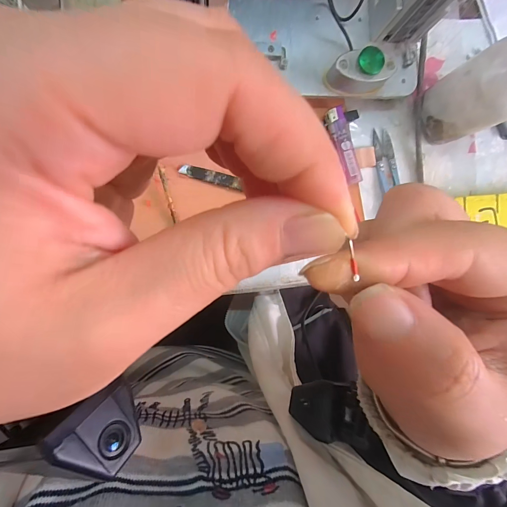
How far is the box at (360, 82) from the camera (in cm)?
26.7
